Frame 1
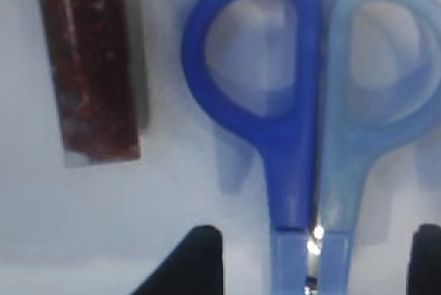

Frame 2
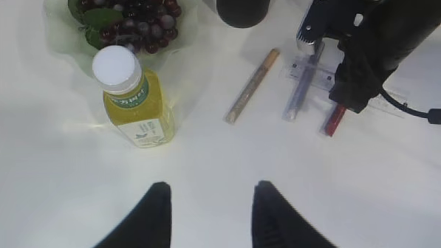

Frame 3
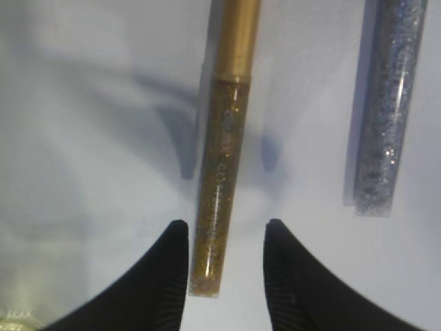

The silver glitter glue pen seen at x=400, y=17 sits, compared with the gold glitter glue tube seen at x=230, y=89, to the right in the photo.
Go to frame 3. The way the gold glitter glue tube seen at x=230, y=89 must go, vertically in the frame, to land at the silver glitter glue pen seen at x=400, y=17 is up.
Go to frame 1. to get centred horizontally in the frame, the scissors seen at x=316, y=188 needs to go left.
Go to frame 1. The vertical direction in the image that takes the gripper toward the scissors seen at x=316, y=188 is up.
